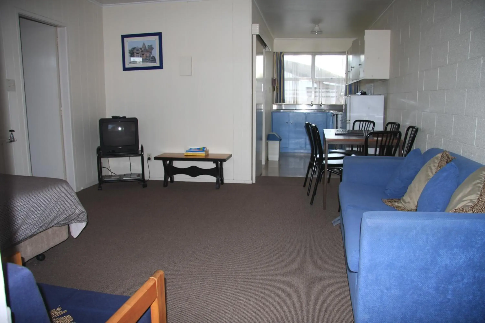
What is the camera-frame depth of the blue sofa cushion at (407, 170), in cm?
272.9
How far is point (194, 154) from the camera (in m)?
4.938
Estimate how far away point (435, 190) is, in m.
1.962
